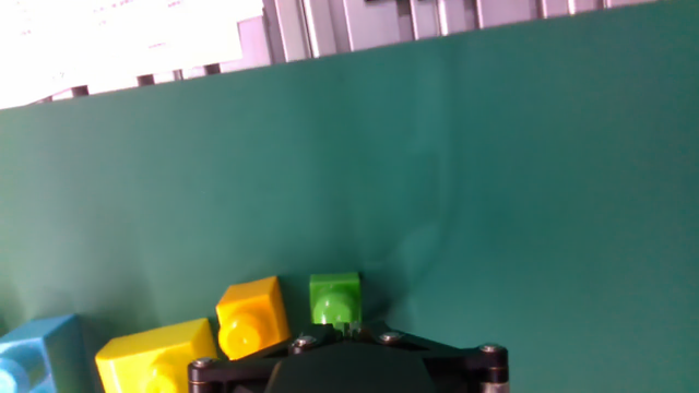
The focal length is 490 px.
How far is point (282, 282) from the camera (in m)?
0.321
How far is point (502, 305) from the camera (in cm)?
33.1
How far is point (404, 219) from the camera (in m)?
0.318
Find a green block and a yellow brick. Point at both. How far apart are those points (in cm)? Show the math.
Green block: at (335, 288), depth ~ 30.1 cm
Yellow brick: at (144, 359), depth ~ 28.5 cm
Gap across the image ~ 11.6 cm
Depth gap = 30.1 - 28.5 = 1.6 cm
Total distance = sqrt(gap across the image**2 + depth gap**2) = sqrt(11.6**2 + 1.6**2) = 11.7 cm
